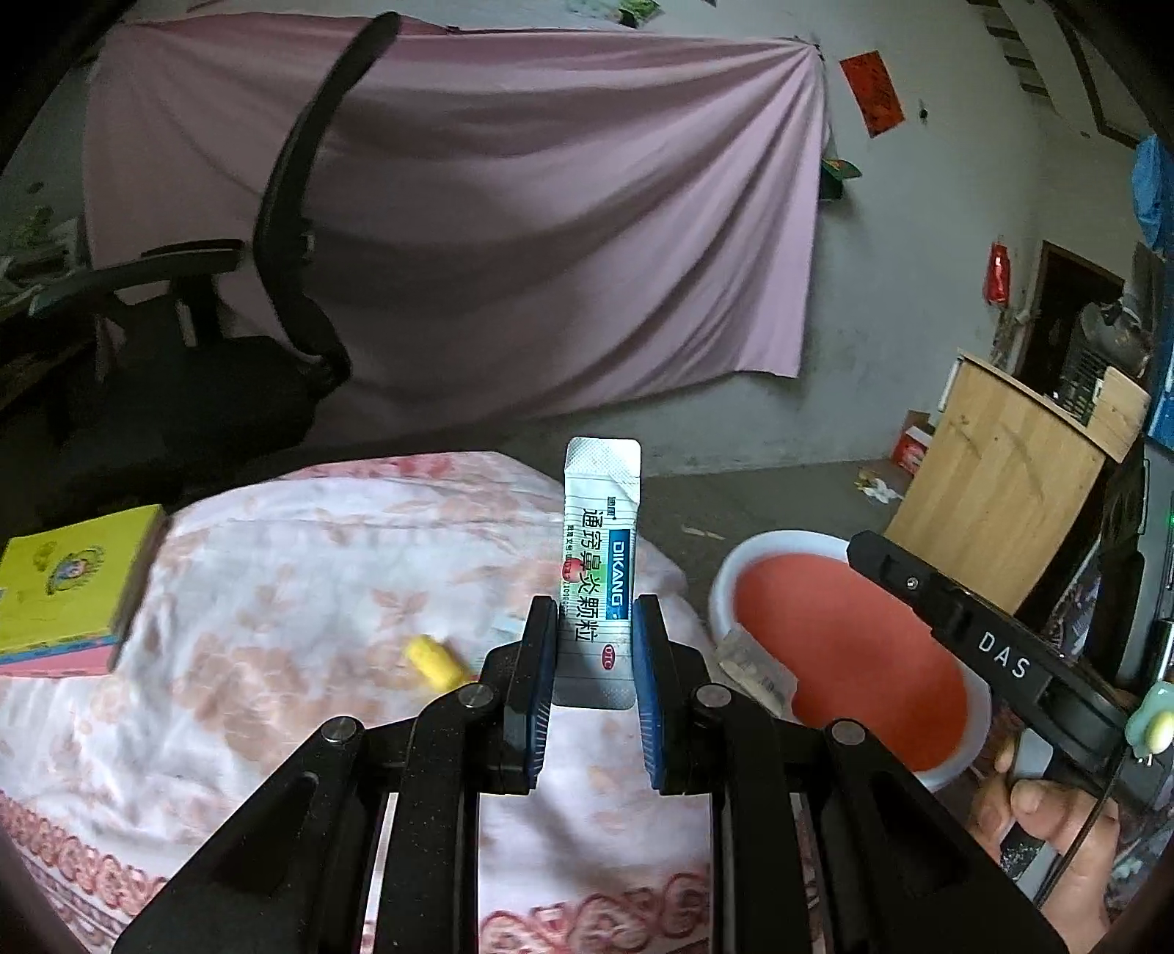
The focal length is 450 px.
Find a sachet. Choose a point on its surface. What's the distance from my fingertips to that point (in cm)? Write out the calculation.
Where the fingertips would meet: pixel (587, 612), depth: about 13.1 cm
Sachet: pixel (600, 573), depth: about 12.3 cm
Ahead = object depth - fingertip depth = 12.3 - 13.1 = -0.8 cm
Right of the fingertips: about 0.4 cm
Down from the fingertips: about -1.3 cm
Distance = sqrt(ahead^2 + right^2 + down^2) = sqrt((-0.8)^2 + 0.4^2 + (-1.3)^2) = 1.6 cm
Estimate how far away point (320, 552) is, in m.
0.220
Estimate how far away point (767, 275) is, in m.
1.108
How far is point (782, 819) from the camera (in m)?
0.048
